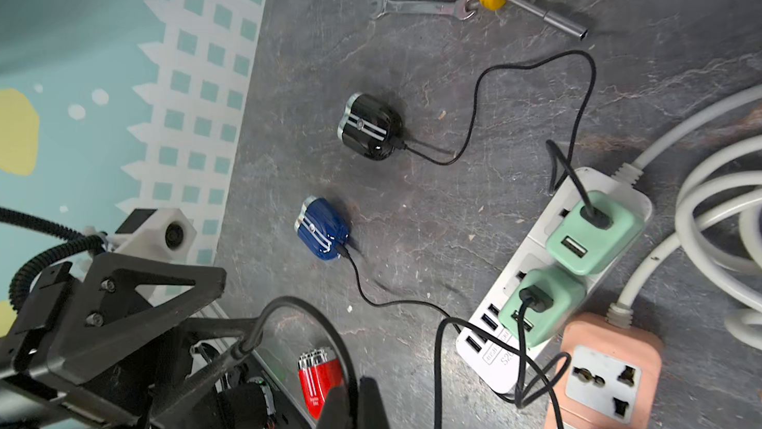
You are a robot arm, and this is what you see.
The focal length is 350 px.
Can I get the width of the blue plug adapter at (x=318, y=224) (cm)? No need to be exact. ~5 cm
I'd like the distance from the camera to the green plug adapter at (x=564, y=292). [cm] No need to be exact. ~19 cm
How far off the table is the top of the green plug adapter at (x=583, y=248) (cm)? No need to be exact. ~8 cm
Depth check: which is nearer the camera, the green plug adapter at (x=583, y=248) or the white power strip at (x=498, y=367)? the green plug adapter
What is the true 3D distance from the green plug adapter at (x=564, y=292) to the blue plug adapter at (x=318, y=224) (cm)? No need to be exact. ~27 cm
